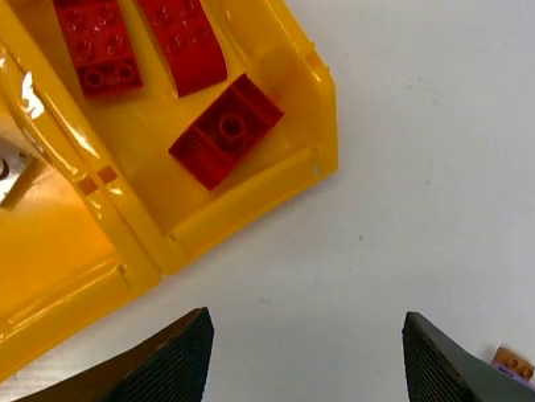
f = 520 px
Relative to the photo, should the yellow tray at 3,281 be pushed down or up so it arrives at the red lego at 176,19? up
To line up with the gripper, should the red lego at 176,19 travel right or left across the picture? right
Is a 83 mm forward movement of the gripper going to undershoot the red lego at 176,19 with the fingertips? Yes.
